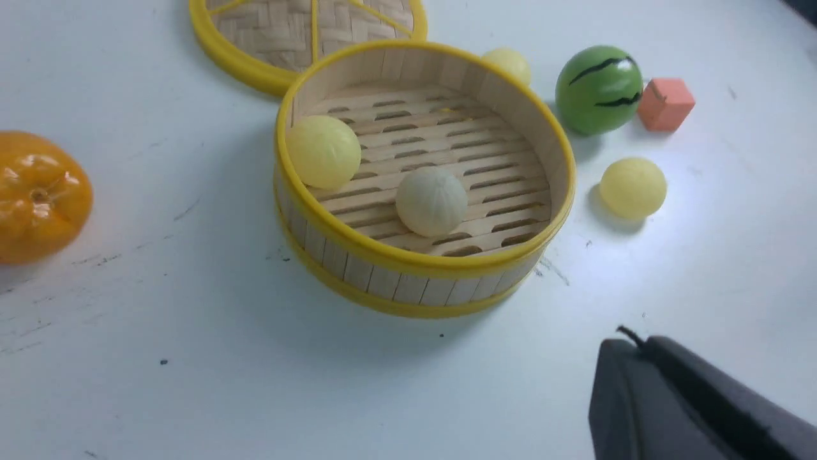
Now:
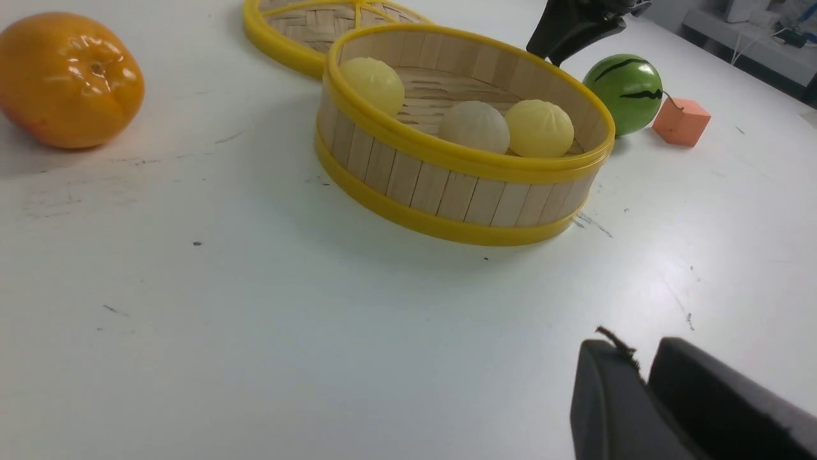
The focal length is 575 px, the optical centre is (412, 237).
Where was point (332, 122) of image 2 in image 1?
[286, 203]
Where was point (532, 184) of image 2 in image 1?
[483, 276]
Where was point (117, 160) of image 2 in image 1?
[78, 261]
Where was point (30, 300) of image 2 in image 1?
[22, 457]
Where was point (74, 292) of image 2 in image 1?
[59, 441]
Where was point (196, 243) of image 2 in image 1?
[163, 361]
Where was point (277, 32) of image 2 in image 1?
[229, 43]
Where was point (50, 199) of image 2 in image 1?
[20, 328]
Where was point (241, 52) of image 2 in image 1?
[193, 66]
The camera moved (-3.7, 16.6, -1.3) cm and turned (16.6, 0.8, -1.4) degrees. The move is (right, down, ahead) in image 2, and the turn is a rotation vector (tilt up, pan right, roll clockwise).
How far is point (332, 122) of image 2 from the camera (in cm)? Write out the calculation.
Match in image 1: (286, 203)
Lens distortion: small
Without the rotation = (286, 203) rotated by (-16.6, -0.8, 1.4) degrees = (273, 369)
Shift in y = 369 - 122 = 247 px
Pixels from centre = 369 - 237 = 132 px
Depth = (focal length × move down - pixels from centre × move ahead) / shift = (575 × 16.6 - 132 × (-1.3)) / 247 = (9545 - (-171.6)) / 247 = 9716.6 / 247 = 39.3 cm
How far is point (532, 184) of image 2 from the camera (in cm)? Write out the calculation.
Match in image 1: (483, 276)
Lens distortion: small
Without the rotation = (483, 276) rotated by (-16.6, -0.8, 1.4) degrees = (476, 453)
Shift in y = 453 - 184 = 269 px
Pixels from centre = 453 - 237 = 216 px
Depth = (focal length × move down - pixels from centre × move ahead) / shift = (575 × 16.6 - 216 × (-1.3)) / 269 = (9545 - (-280.8)) / 269 = 9825.8 / 269 = 36.5 cm
